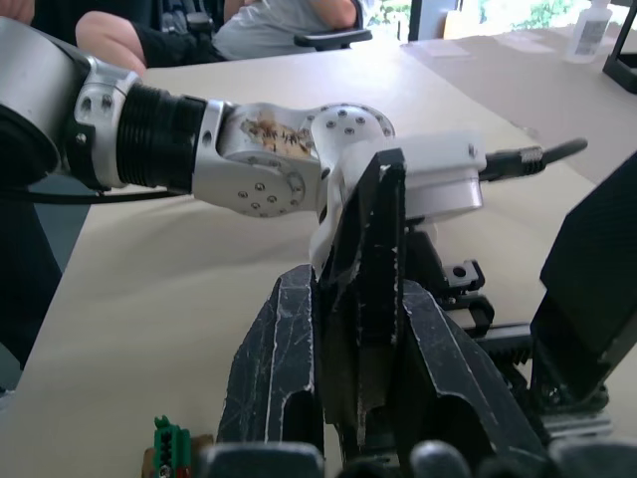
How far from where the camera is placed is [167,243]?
0.895 feet

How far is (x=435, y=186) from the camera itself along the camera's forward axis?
12.4cm

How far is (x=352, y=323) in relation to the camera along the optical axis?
0.227 ft

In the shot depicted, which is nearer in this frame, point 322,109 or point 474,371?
point 474,371

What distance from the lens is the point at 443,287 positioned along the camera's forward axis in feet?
0.532

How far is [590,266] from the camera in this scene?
0.094 m

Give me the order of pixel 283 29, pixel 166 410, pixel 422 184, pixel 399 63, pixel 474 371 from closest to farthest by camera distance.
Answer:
1. pixel 474 371
2. pixel 422 184
3. pixel 166 410
4. pixel 399 63
5. pixel 283 29

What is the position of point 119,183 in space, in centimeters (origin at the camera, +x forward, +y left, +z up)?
(21.9, 11.4, 3.0)

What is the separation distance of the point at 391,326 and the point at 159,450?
130 mm

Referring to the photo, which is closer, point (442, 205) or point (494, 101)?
point (442, 205)

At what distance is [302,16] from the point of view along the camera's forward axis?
1.184m

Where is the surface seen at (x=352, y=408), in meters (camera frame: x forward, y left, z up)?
(0.075, -0.006, -0.033)

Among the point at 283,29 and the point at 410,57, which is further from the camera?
the point at 283,29

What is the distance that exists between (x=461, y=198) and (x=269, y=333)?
3.36 inches

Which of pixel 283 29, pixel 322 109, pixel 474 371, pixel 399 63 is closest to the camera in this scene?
pixel 474 371

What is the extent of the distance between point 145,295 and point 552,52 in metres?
0.636

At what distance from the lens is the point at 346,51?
604mm

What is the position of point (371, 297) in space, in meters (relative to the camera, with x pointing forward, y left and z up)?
(0.066, -0.009, -0.010)

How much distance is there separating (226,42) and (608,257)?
54.76 inches

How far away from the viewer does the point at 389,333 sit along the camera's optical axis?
2.66 inches

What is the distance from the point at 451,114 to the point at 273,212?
0.899 ft

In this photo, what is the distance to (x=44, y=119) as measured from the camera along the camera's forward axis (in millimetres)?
185

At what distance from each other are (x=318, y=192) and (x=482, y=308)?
11.4 centimetres
